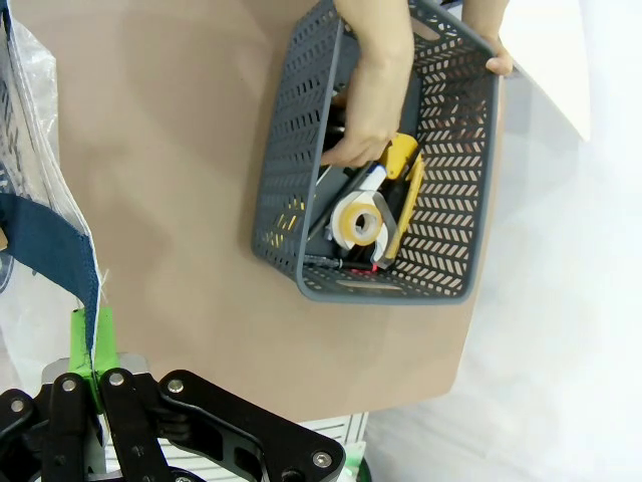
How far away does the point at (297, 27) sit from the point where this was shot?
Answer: 13.0 inches
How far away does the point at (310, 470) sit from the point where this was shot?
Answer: 2.9 inches
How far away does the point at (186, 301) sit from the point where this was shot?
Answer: 14.9 inches
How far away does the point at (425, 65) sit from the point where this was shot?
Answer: 16.2 inches
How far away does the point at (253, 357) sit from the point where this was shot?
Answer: 15.3 inches
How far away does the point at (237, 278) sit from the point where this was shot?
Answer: 14.8 inches
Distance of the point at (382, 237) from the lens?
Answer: 15.6 inches
